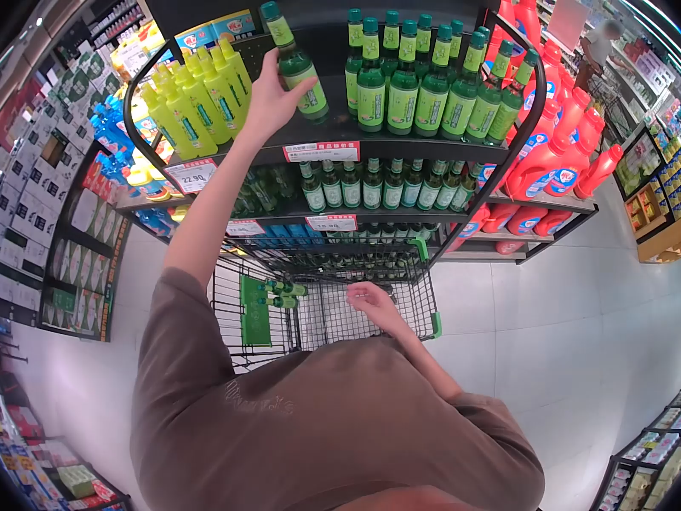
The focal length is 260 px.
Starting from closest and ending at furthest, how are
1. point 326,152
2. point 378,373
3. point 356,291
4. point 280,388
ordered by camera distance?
point 280,388 → point 378,373 → point 326,152 → point 356,291

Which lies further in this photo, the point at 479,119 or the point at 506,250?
the point at 506,250

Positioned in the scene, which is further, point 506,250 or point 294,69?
point 506,250

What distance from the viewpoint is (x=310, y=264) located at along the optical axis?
3.796ft

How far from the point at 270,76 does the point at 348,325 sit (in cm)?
98.3

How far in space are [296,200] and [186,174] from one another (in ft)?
1.097

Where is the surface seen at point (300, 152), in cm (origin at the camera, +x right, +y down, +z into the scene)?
(-7.6, -19.4, 46.7)

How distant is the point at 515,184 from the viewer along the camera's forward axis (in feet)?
2.317

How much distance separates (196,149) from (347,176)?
0.357m

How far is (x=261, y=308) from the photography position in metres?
0.959

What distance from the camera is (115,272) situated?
5.325 ft

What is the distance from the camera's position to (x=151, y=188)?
2.606 ft

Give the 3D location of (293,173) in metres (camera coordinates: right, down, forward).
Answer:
(-0.133, -0.230, 0.706)

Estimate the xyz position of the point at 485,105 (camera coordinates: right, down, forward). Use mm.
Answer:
(251, -260, 350)

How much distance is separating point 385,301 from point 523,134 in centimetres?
43.2

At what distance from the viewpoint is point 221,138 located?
0.482 m

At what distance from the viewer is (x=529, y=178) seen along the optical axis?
2.223 ft

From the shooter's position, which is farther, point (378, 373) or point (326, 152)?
point (326, 152)

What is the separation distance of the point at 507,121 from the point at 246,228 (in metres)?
0.756

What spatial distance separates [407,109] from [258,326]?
33.28 inches

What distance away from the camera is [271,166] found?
0.617 meters

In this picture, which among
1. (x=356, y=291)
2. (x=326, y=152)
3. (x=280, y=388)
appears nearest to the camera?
(x=280, y=388)

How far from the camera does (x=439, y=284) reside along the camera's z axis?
1.566m
